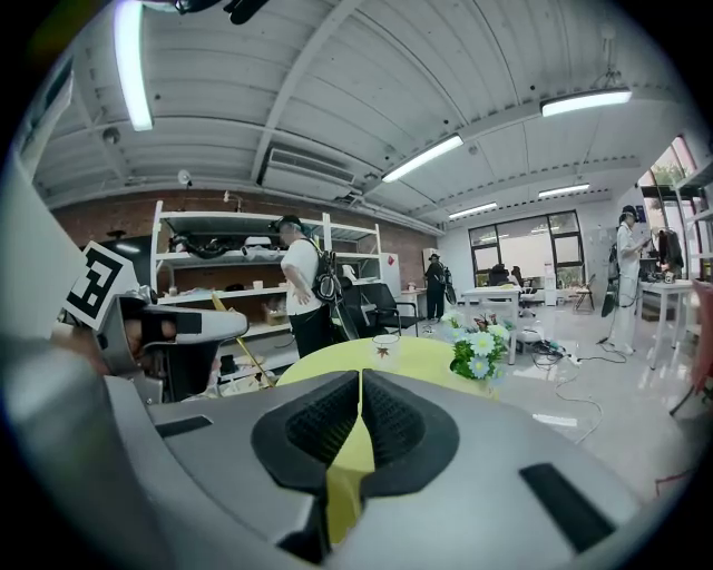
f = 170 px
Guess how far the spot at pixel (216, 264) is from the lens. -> About 187.9 cm.
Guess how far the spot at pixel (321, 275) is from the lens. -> About 131.2 cm.
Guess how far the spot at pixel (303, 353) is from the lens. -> About 132.0 cm.
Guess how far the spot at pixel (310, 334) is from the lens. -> About 130.3 cm.
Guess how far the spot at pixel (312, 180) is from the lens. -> About 234.0 cm.
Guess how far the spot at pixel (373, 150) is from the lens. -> About 221.5 cm.
